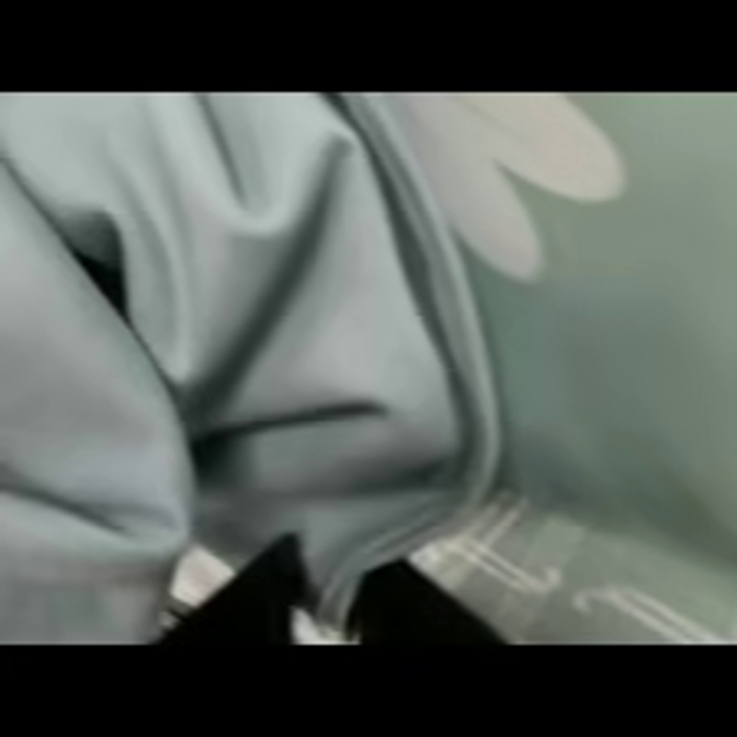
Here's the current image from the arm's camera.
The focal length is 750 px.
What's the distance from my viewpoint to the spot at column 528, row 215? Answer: Around 0.114 m
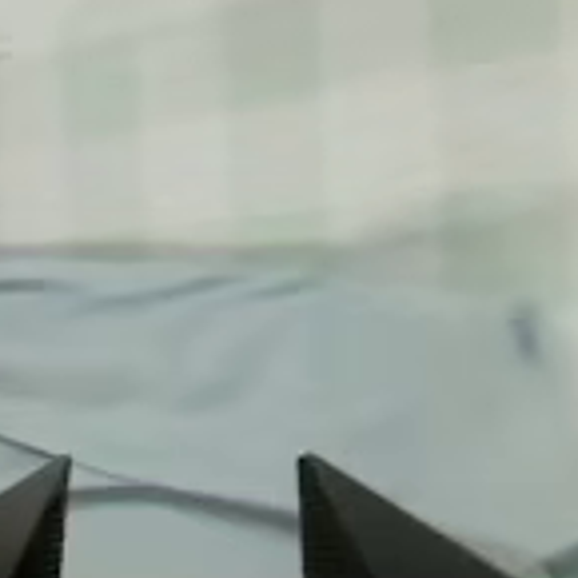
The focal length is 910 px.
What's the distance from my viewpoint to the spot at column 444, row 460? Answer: Around 0.306 m
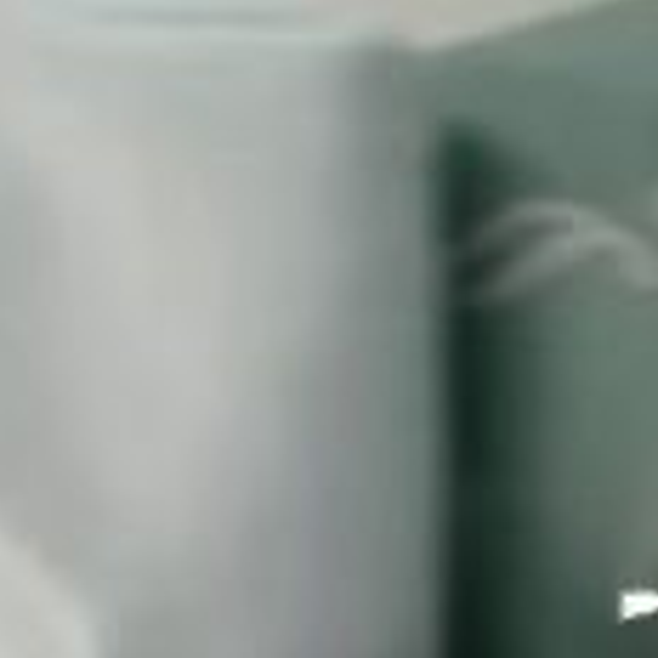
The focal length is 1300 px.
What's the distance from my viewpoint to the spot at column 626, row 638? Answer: Around 0.146 m
